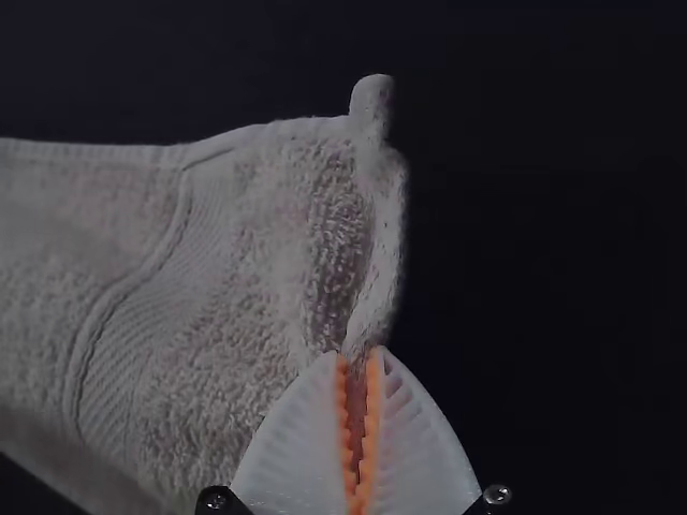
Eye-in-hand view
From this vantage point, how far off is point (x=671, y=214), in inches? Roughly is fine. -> around 7 in
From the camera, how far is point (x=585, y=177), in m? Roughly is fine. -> around 0.20 m
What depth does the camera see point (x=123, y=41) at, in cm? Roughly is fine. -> around 29 cm
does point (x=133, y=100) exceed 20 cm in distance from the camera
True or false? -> true
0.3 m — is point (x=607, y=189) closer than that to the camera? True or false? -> true
